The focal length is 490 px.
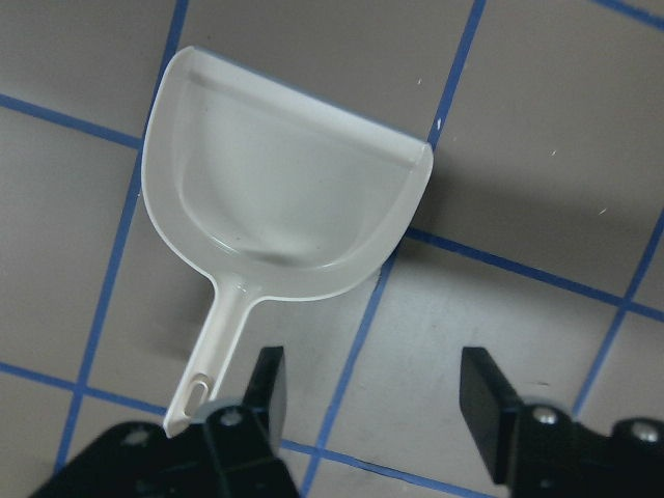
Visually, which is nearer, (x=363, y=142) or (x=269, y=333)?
(x=363, y=142)

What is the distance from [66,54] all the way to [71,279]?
7.71 inches

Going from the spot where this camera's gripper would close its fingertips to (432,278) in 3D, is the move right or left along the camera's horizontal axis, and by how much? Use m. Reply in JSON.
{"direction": "right", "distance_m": 0.076}

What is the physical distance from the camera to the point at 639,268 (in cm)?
47.0

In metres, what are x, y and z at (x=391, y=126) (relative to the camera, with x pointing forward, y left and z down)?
(0.431, -0.045, -0.108)

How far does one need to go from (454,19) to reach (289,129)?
172 mm

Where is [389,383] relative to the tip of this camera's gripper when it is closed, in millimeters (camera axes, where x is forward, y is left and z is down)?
(318, -37, 95)

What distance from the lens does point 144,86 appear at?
414 millimetres

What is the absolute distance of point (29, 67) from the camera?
406 mm

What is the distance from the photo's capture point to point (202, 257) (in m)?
0.416

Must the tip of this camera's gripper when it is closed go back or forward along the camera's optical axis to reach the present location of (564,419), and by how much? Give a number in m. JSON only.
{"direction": "back", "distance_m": 0.054}

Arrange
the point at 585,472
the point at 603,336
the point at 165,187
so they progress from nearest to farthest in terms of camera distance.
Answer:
the point at 585,472, the point at 165,187, the point at 603,336

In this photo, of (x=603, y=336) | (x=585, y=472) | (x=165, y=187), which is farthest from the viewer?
(x=603, y=336)

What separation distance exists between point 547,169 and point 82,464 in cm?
44.5

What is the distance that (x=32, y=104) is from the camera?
0.412 metres

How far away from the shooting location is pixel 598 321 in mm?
478

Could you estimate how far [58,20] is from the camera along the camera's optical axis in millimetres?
401

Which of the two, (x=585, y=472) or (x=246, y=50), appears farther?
(x=246, y=50)

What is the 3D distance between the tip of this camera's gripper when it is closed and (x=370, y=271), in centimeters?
23.4

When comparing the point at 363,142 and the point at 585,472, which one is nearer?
the point at 585,472

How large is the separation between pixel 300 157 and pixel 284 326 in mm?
159

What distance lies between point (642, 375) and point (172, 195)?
1.611 feet

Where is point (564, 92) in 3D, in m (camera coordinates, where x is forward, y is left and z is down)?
(0.436, -0.202, -0.140)

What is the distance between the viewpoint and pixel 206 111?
416mm

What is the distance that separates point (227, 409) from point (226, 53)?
373 mm

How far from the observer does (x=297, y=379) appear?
18.55 inches

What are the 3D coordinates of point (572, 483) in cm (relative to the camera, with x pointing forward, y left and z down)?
(7.7, -3.7, 3.8)
